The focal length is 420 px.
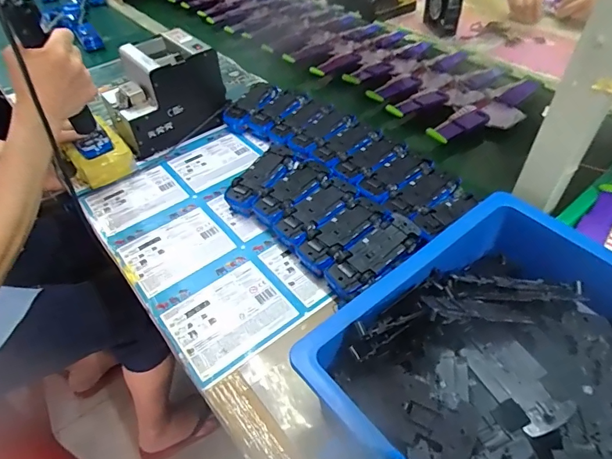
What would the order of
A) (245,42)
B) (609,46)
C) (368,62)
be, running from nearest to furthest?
(609,46) → (368,62) → (245,42)

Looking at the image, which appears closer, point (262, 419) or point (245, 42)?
point (262, 419)

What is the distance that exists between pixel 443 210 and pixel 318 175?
184mm

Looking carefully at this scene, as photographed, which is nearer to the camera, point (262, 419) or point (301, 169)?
point (262, 419)

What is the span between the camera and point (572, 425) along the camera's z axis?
1.096 ft

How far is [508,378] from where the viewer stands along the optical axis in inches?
14.34

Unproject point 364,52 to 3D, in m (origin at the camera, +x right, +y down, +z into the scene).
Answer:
(0.132, -0.401, 0.962)

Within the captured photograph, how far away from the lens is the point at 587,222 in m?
0.500

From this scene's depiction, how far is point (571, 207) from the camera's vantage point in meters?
0.517

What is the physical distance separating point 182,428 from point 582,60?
42.92 inches

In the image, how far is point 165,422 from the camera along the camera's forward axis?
1025 millimetres

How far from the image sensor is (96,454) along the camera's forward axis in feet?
3.633

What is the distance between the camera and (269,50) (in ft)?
3.440

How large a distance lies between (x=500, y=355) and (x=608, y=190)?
0.942 ft

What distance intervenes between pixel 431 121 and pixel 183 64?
0.461 m

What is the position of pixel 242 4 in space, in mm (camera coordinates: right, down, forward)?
(-188, -660, 1236)

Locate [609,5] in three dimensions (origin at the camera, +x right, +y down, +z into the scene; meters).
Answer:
(0.247, -0.183, 0.351)

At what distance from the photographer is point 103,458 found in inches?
43.62

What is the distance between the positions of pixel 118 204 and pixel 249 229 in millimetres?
231

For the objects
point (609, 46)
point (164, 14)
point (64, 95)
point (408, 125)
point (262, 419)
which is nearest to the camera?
point (609, 46)

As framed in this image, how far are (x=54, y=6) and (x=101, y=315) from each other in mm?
1214

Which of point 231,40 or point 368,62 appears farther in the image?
point 231,40

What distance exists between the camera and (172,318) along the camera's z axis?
0.521 meters
